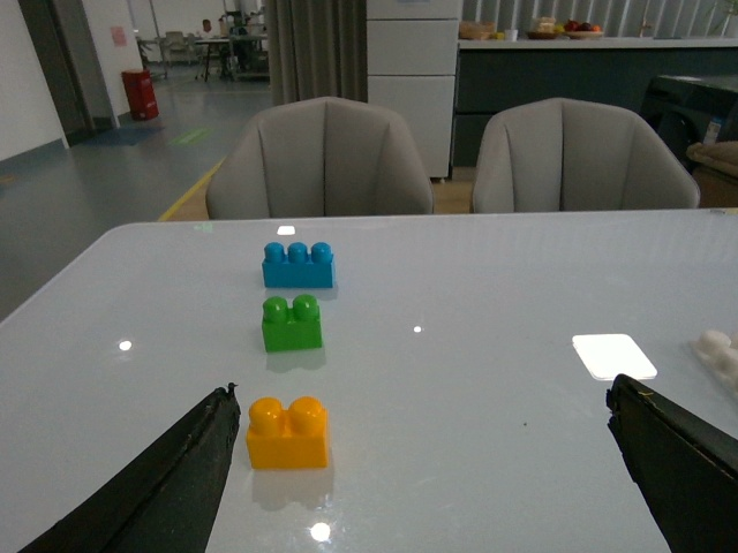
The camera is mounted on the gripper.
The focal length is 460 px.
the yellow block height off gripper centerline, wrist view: Down by 21.8 cm.
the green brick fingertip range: 40.9 cm.
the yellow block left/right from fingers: Left by 7.2 cm.
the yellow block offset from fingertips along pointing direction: 18.0 cm.
